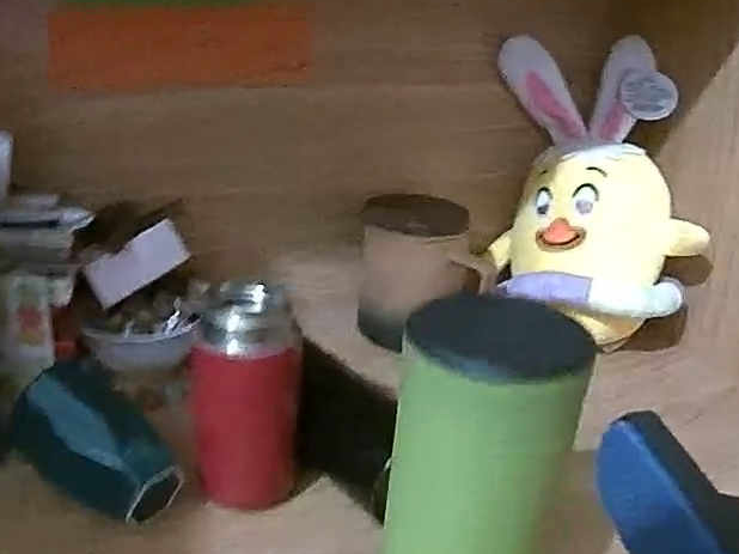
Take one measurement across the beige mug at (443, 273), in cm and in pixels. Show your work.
Physical size: about 10.7 cm
Opposite edges: (362, 270), (493, 276)
Size in pixels = sqrt((493 - 362)^2 + (276 - 270)^2) = 131 px
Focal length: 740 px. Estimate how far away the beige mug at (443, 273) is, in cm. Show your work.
Distance = focal length * physical size / size in pixels = 740 * 10.7 / 131 = 60.4 cm
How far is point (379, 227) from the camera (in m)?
0.585
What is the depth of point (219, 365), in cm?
37.7
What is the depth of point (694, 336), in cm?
59.2
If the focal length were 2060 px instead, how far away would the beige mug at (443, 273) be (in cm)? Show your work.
Distance = focal length * physical size / size in pixels = 2060 * 10.7 / 131 = 168.3 cm
